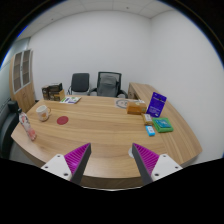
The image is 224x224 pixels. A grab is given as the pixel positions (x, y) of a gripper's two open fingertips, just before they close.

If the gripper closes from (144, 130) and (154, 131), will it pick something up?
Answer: Yes

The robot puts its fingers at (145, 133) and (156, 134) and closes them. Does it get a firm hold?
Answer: Yes

